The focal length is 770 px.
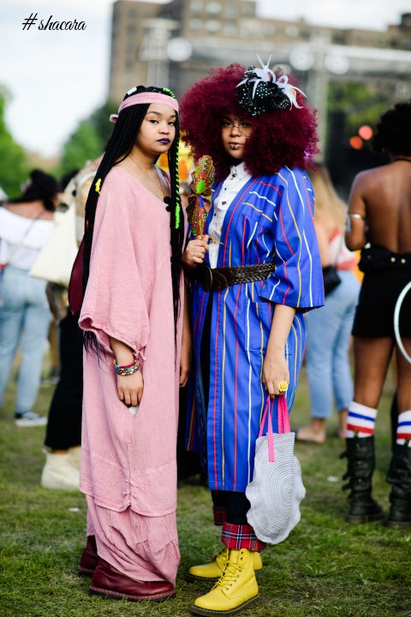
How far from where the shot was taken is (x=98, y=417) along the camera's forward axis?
9.80 ft

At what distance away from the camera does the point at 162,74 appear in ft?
61.4

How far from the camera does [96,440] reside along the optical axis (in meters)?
2.98

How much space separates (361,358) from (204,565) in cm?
150

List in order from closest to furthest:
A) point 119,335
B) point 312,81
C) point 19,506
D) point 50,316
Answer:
point 119,335 → point 19,506 → point 50,316 → point 312,81

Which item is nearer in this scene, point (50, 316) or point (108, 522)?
point (108, 522)

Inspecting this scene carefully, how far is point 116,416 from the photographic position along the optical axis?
115 inches

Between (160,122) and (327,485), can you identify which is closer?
(160,122)

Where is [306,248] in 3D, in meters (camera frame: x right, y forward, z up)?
(0.38, 2.92, 0.22)

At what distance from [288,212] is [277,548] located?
1700 millimetres

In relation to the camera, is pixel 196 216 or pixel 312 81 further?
pixel 312 81

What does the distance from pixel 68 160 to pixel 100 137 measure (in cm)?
862

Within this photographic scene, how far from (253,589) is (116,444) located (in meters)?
0.78

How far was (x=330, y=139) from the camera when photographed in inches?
918

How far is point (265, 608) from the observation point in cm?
297

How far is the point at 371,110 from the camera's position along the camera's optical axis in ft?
109

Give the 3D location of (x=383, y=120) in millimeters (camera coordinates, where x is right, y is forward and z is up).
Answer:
(973, 4230, 1029)

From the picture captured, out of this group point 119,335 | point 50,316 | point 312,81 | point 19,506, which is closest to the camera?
point 119,335

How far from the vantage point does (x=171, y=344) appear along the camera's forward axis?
299 centimetres

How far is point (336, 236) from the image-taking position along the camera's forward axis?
19.7ft

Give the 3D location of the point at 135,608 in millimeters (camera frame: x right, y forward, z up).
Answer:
(-260, 2875, -1117)

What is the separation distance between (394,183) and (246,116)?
133 cm

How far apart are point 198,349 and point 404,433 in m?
1.54
